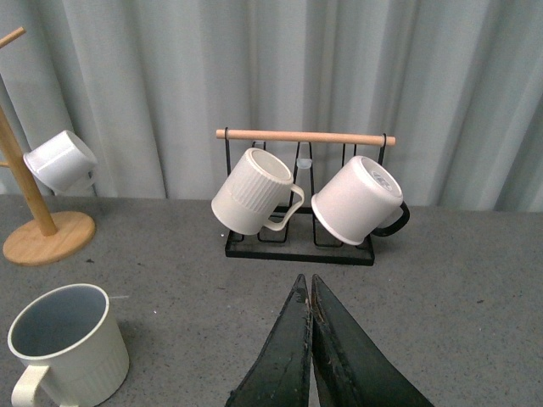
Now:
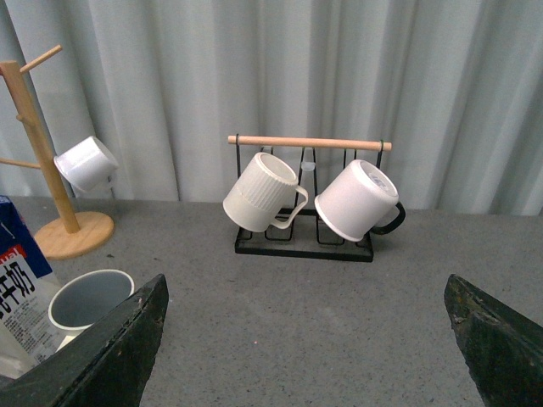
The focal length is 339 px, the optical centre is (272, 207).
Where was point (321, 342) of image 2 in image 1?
hidden
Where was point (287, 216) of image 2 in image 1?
[282, 215]
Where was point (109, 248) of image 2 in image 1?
[88, 252]
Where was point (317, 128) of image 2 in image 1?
[314, 120]
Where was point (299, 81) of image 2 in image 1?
[293, 69]
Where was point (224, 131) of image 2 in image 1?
[212, 124]
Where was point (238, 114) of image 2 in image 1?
[228, 105]
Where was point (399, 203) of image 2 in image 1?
[403, 204]
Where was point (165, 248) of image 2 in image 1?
[149, 252]
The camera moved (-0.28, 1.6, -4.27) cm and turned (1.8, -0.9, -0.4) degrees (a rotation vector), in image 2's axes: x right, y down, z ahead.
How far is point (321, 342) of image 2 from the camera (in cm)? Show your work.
Same point in image 1: hidden, so can't triangulate
Depth by eye ≈ 41.1 cm
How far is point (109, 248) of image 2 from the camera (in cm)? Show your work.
Same point in image 1: (88, 252)
Lens distortion: small
Corrected for the turn = (88, 252) rotated by (-1.8, 0.9, 0.4) degrees = (94, 261)
Disparity in x = 94 - 109 = -15 px
Pixels from centre = 94 - 272 = -178 px
Depth = (focal length * move right - pixels from centre * move ahead) / disparity = (339 * (-0.28) - (-178) * (-4.27)) / (-15) = (-94.92 - 760.06) / (-15) = -854.98 / (-15) = 57.0 cm
